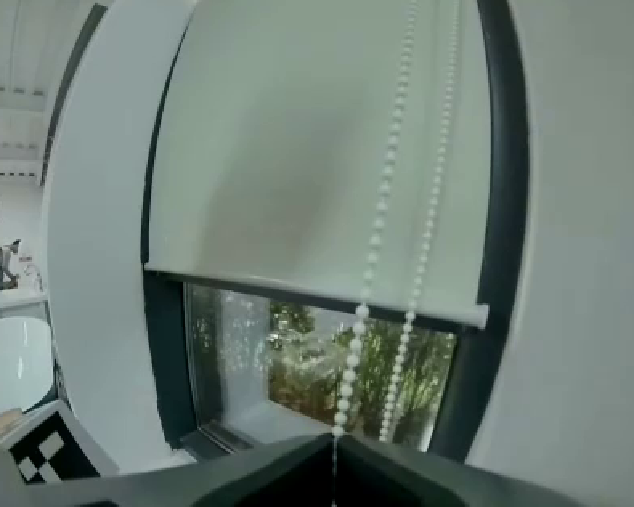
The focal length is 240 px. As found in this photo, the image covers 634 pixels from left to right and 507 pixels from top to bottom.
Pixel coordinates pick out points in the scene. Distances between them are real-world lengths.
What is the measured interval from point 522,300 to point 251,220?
14.49 inches

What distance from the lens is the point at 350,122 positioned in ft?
0.997

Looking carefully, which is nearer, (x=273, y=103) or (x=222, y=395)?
(x=273, y=103)

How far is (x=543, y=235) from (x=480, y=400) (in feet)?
0.565

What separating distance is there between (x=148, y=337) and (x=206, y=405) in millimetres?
309

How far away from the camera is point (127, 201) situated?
554mm

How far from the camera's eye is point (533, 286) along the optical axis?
167 mm

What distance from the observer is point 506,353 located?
0.572 feet

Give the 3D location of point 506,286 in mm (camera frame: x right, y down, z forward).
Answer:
(175, 22, 186)

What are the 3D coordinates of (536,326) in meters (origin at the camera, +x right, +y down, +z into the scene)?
(0.197, 0.054, 0.159)

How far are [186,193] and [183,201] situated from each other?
0.019 metres

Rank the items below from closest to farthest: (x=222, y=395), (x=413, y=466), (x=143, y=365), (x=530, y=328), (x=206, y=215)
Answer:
1. (x=413, y=466)
2. (x=530, y=328)
3. (x=206, y=215)
4. (x=143, y=365)
5. (x=222, y=395)

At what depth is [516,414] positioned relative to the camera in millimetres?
154

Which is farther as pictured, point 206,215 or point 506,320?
point 206,215

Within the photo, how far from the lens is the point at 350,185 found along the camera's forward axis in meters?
0.298

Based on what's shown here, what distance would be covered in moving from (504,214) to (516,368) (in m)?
0.148

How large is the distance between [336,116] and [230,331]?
62.1 centimetres

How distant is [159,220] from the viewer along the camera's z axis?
0.554 m

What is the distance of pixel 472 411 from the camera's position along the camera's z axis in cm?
18.3

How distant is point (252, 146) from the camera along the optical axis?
394 mm

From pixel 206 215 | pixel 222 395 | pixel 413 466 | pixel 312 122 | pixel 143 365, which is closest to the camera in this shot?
pixel 413 466

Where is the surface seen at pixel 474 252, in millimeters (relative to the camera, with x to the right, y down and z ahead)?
(151, -7, 209)

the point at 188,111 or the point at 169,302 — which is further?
the point at 169,302
